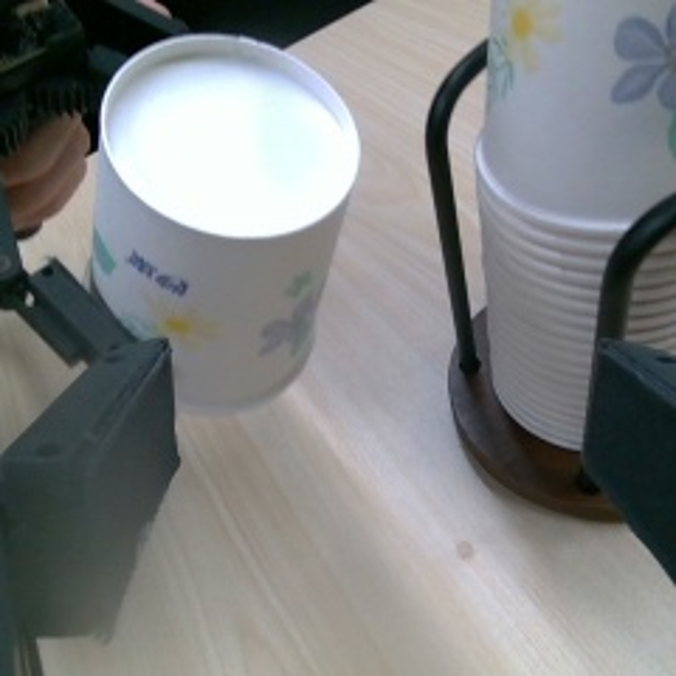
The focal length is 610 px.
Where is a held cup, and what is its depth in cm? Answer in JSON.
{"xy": [223, 212], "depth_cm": 11.7}
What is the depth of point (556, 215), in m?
0.146
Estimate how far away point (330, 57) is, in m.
0.467
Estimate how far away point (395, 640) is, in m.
0.200
